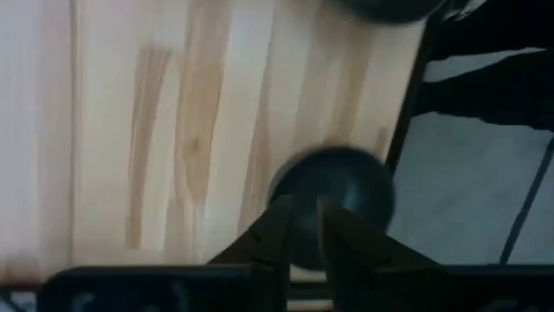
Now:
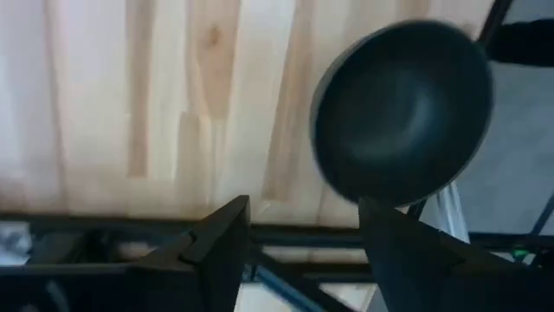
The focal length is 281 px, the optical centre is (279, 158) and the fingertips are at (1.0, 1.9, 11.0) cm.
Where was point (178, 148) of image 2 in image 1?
[166, 223]
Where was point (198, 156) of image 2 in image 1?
[182, 229]
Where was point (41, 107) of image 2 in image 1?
[61, 198]
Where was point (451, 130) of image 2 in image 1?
[372, 211]
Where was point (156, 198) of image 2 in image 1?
[147, 263]
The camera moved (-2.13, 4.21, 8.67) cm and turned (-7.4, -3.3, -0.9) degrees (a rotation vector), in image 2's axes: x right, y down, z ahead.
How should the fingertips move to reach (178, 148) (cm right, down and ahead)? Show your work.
Same point in image 1: (166, 223)
Lens distortion: small
Without the rotation = (166, 223) rotated by (7.4, 3.3, 0.9) degrees = (186, 183)
Disparity in y = 183 - 148 = 35 px
Pixels from centre = 183 - 158 = 25 px
Depth = (focal length * move down - pixels from centre * move ahead) / disparity = (281 * 4.21 - 25 * 8.67) / 35 = (1183.01 - 216.75) / 35 = 966.26 / 35 = 27.6 cm
Right of the camera = (x - centre x) * depth / focal length = (178 - 279) * 27.6 / 281 = -9.9 cm
Down from the camera = (y - centre y) * depth / focal length = (148 - 158) * 27.6 / 281 = -1.0 cm
Offset = (right, down, depth) - fingertips = (-9.9, -1.0, 27.6) - (1.0, 1.9, 11.0) = (-10.9, -2.9, 16.6) cm
Between the fingers? no
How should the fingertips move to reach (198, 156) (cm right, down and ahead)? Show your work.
Same point in image 1: (182, 229)
Lens distortion: small
Without the rotation = (182, 229) rotated by (7.4, 3.3, 0.9) degrees = (201, 189)
Disparity in y = 189 - 156 = 33 px
Pixels from centre = 189 - 158 = 31 px
Depth = (focal length * move down - pixels from centre * move ahead) / disparity = (281 * 4.21 - 31 * 8.67) / 33 = (1183.01 - 268.77) / 33 = 914.24 / 33 = 27.7 cm
Right of the camera = (x - centre x) * depth / focal length = (198 - 279) * 27.7 / 281 = -8.0 cm
Down from the camera = (y - centre y) * depth / focal length = (156 - 158) * 27.7 / 281 = -0.2 cm
Offset = (right, down, depth) - fingertips = (-8.0, -0.2, 27.7) - (1.0, 1.9, 11.0) = (-9.0, -2.1, 16.7) cm
Between the fingers? no
